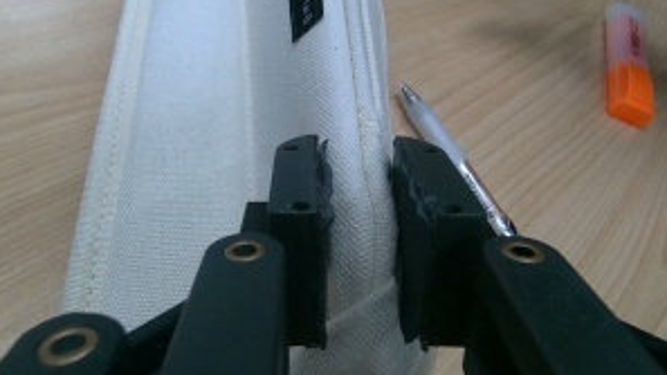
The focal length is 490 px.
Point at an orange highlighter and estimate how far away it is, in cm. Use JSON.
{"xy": [632, 106], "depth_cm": 27.9}
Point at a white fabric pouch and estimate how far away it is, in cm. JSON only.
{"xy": [250, 68], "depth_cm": 21.0}
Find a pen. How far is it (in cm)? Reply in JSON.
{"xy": [418, 113], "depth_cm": 23.6}
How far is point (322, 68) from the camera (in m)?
0.14
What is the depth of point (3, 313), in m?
0.15
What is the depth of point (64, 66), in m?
0.21
